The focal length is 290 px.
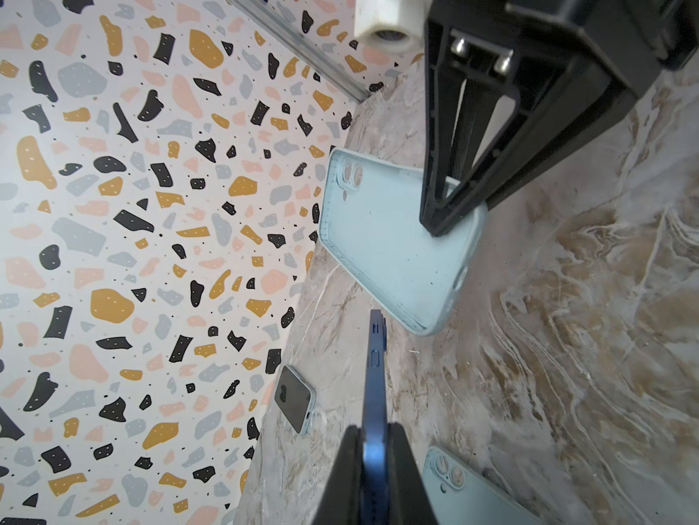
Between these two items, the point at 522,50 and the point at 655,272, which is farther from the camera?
the point at 655,272

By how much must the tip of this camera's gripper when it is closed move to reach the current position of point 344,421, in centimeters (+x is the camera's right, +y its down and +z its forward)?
(-1.2, 16.2, 33.1)

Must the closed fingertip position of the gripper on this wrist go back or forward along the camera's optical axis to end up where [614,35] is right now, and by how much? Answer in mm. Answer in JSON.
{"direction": "back", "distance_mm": 21}

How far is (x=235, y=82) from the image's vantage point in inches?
26.12

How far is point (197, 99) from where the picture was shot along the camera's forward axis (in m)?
0.631

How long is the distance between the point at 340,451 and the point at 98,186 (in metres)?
0.673

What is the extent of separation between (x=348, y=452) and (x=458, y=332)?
0.260 meters

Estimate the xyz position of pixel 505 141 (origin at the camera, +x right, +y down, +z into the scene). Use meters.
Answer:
(0.055, -0.039, 0.101)

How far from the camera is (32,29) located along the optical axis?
523 mm

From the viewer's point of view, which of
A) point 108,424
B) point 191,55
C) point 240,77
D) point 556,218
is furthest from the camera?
point 240,77

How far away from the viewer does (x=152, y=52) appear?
596 millimetres

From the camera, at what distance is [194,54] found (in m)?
0.628

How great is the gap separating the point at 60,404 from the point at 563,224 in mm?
787

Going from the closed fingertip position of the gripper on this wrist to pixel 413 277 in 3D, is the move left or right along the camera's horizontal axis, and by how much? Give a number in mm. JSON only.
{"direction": "right", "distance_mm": 30}

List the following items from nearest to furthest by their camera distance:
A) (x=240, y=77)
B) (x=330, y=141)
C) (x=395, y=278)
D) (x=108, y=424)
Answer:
(x=395, y=278), (x=108, y=424), (x=240, y=77), (x=330, y=141)

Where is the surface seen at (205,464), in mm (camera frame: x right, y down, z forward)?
(-307, 408, 640)

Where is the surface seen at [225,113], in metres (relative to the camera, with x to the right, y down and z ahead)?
(-0.258, -0.290, 0.656)

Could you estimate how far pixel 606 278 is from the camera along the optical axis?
0.698 ft

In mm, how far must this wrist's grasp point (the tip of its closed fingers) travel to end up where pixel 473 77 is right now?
127

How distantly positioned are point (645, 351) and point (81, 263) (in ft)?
2.496

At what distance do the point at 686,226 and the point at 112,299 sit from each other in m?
0.767

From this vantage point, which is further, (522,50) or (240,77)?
(240,77)

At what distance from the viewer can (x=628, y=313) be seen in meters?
0.195

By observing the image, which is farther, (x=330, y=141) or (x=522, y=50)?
(x=330, y=141)

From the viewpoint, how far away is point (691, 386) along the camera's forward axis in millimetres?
160

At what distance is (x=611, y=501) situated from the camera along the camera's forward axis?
0.563 feet

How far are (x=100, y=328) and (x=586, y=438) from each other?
717 millimetres
